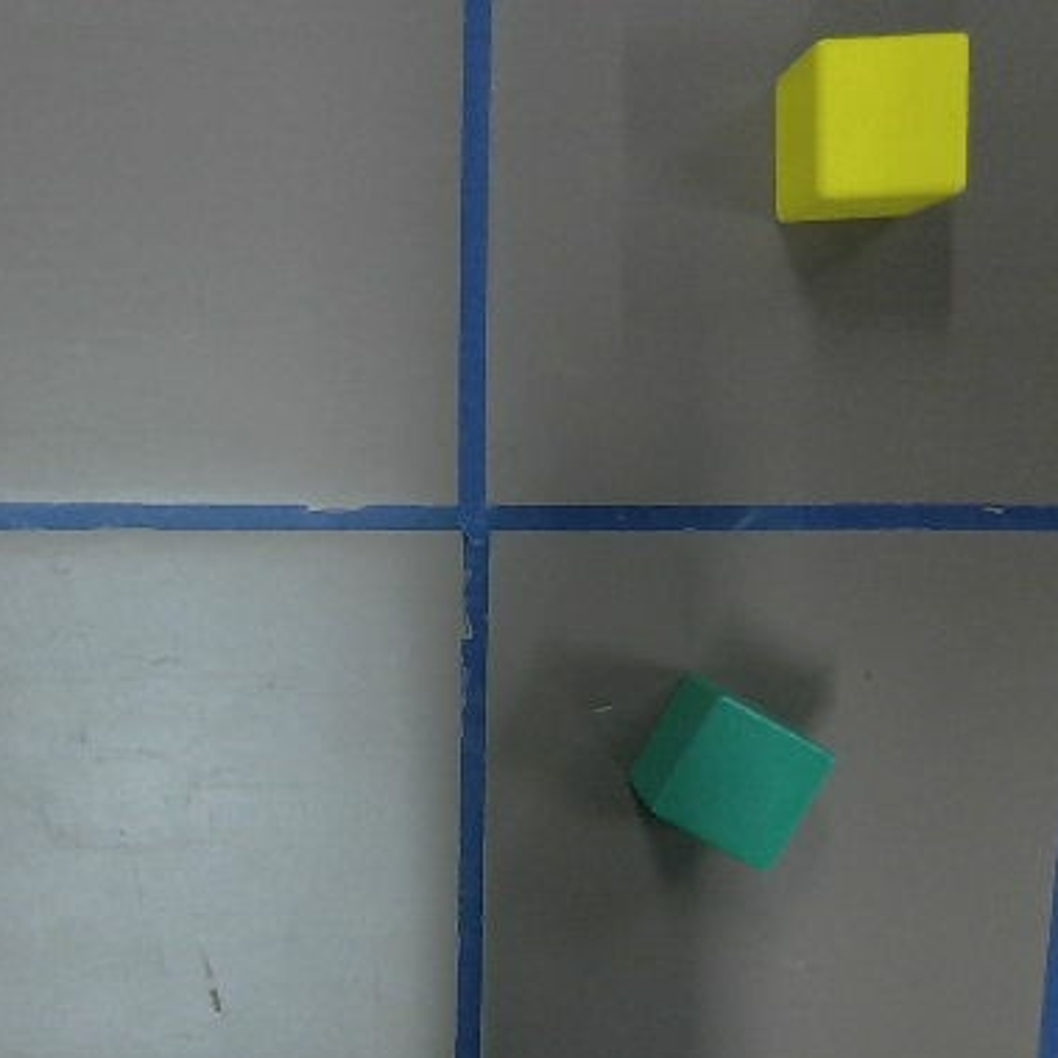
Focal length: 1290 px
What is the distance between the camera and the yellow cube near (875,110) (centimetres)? 41.7 centimetres.
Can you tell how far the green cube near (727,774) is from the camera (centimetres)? 45.3 centimetres.
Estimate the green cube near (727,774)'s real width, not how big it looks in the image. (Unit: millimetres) 62 millimetres.
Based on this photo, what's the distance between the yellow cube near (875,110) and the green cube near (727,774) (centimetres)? 22.3 centimetres.
